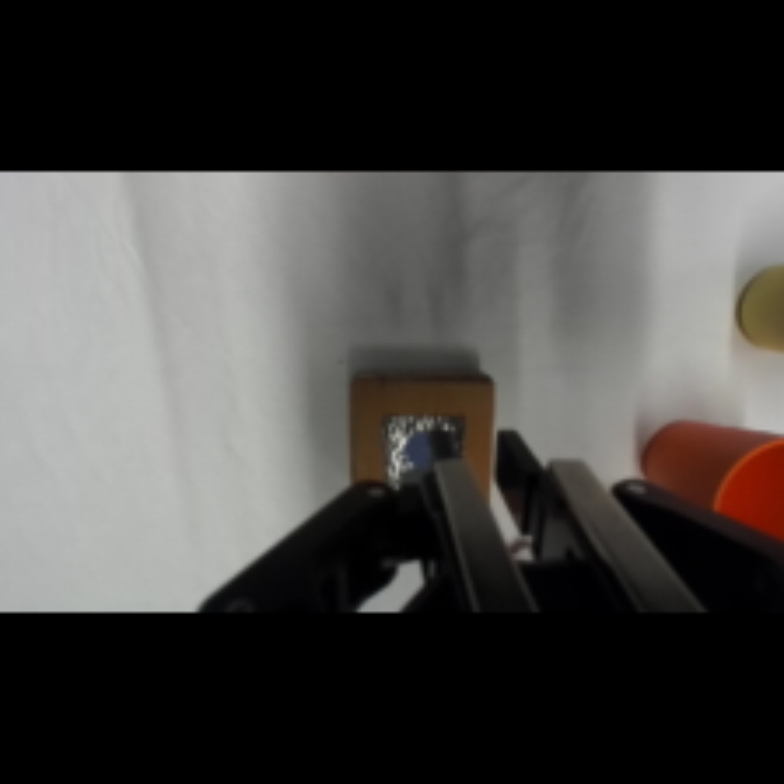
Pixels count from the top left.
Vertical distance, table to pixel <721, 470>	7.1 cm
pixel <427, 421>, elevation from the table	3.7 cm
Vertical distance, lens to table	28.6 cm
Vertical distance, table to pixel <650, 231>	0.0 cm
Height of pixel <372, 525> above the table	19.1 cm
